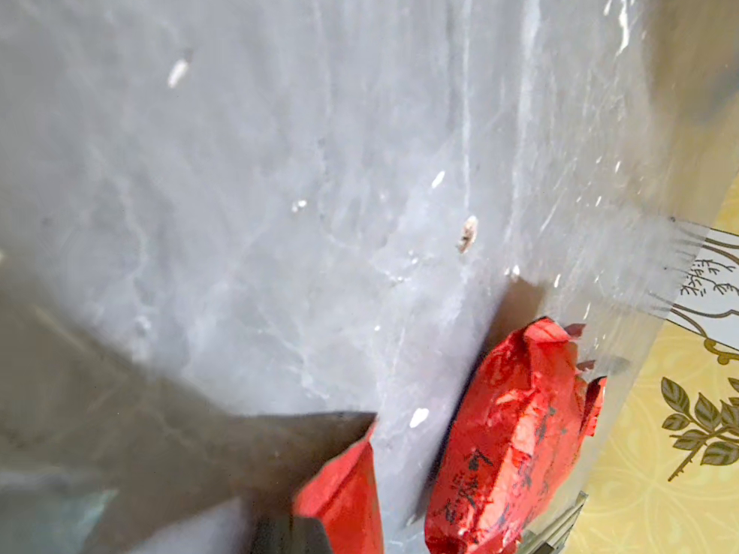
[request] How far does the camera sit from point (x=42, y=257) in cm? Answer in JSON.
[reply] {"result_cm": 6}
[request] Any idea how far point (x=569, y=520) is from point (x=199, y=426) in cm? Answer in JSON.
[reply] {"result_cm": 73}
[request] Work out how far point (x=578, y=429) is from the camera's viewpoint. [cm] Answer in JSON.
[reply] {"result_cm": 25}
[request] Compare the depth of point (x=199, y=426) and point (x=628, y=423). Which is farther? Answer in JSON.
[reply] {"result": "point (x=628, y=423)"}
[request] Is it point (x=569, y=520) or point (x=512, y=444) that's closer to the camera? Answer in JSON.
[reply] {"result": "point (x=512, y=444)"}
